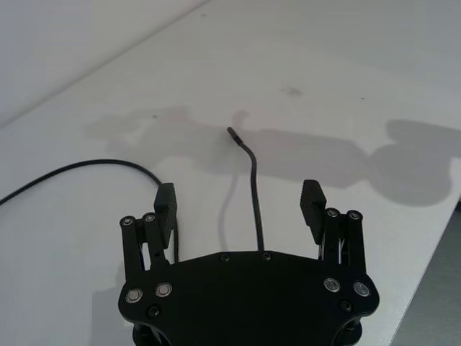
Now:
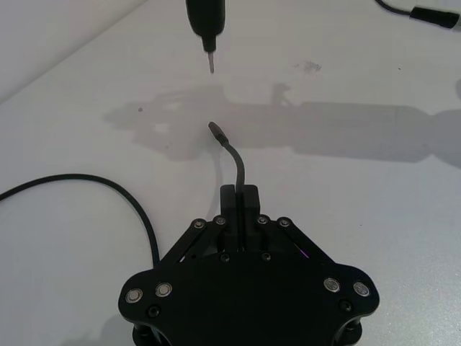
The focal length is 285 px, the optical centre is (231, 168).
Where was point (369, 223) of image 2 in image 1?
hidden
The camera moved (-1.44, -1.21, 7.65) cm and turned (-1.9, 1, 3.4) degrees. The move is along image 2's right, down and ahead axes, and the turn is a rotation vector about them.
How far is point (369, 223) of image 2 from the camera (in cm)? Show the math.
Match in image 1: hidden, so can't triangulate
Depth by eye ≈ 21.6 cm
